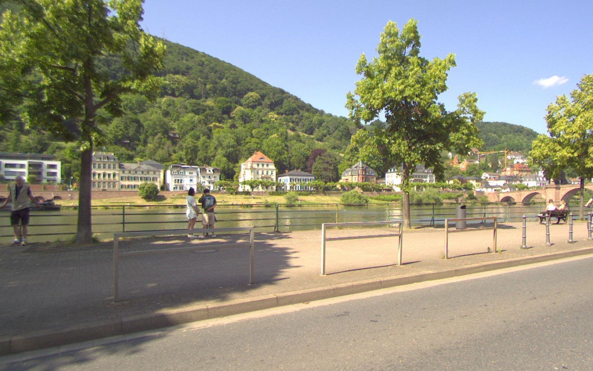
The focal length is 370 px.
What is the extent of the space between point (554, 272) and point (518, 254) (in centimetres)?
136

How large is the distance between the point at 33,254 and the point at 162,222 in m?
3.97

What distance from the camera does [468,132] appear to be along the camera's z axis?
48.0 ft

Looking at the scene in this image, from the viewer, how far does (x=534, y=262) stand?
8.64 metres

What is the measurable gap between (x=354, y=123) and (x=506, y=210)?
9.73m

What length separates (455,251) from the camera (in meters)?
9.12

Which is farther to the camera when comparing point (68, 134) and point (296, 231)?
point (296, 231)

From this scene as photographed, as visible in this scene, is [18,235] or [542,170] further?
[542,170]

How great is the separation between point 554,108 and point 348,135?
41.1 feet

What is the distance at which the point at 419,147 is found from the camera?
15.1 m

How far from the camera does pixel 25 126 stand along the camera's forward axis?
10141 mm

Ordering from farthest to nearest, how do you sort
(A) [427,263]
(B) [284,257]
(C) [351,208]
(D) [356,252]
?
(C) [351,208]
(D) [356,252]
(B) [284,257]
(A) [427,263]

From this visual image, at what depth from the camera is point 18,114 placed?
1022 cm

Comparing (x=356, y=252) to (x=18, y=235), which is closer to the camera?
(x=356, y=252)

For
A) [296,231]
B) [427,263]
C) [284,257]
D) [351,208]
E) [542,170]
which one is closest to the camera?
[427,263]

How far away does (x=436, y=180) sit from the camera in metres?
15.9

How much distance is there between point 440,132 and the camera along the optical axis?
49.4 feet

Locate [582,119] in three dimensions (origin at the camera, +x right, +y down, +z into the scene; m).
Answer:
(15.13, -3.32, 19.31)

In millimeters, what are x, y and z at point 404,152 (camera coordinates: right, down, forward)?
(4345, -1287, 14769)

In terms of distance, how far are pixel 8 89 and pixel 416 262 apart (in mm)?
11470

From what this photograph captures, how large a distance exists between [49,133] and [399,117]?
1255cm

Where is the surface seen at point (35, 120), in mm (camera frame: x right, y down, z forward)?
(-7282, -1748, 10295)

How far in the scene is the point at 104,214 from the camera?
11.5 m
